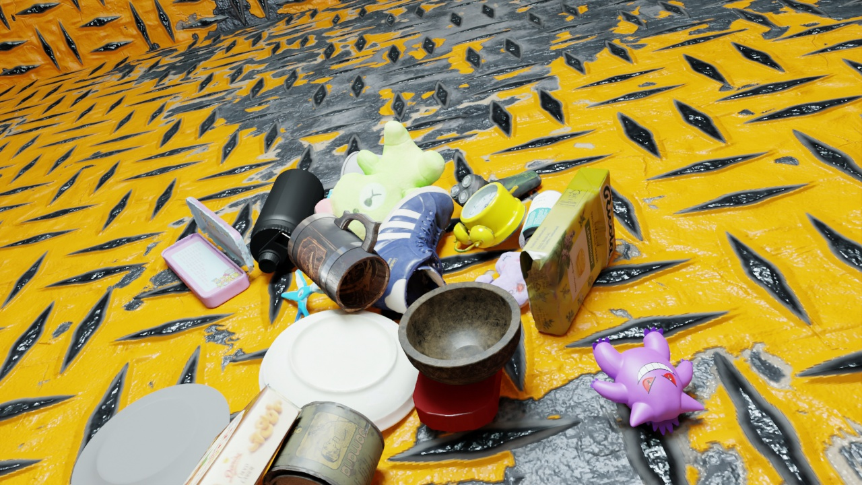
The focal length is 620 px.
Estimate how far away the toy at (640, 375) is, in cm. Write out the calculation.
Opposite edges: (591, 383), (689, 382)
Real size across the line of sight ≈ 9.2 cm
Size in pixels = sqrt((689 - 591)^2 + (383 - 382)^2) = 98 px
Distance = focal length * real size / size in pixels = 620 * 9.2 / 98 = 58.2 cm
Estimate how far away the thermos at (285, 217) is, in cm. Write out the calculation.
Opposite edges: (306, 170), (261, 270)
Real size across the line of sight ≈ 17.2 cm
Size in pixels = sqrt((306 - 261)^2 + (270 - 170)^2) = 110 px
Distance = focal length * real size / size in pixels = 620 * 17.2 / 110 = 96.9 cm
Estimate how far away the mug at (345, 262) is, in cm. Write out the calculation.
Opposite edges: (291, 260), (385, 260)
Real size across the line of sight ≈ 11.1 cm
Size in pixels = 385 - 291 = 94 px
Distance = focal length * real size / size in pixels = 620 * 11.1 / 94 = 73.2 cm
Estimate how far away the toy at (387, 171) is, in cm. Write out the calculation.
Opposite edges: (402, 123), (316, 213)
Real size across the line of sight ≈ 18.6 cm
Size in pixels = sqrt((402 - 316)^2 + (213 - 123)^2) = 124 px
Distance = focal length * real size / size in pixels = 620 * 18.6 / 124 = 93.0 cm
